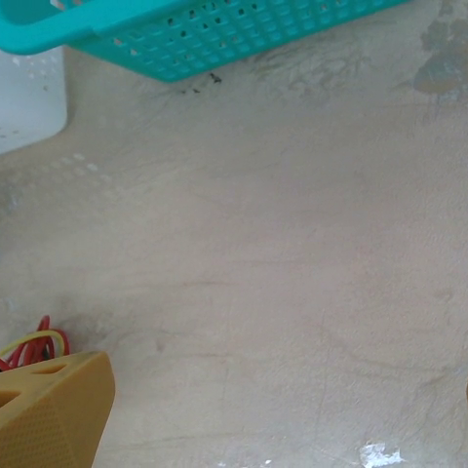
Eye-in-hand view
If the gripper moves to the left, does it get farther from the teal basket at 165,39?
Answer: Nope
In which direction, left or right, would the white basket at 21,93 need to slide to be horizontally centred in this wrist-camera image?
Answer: right
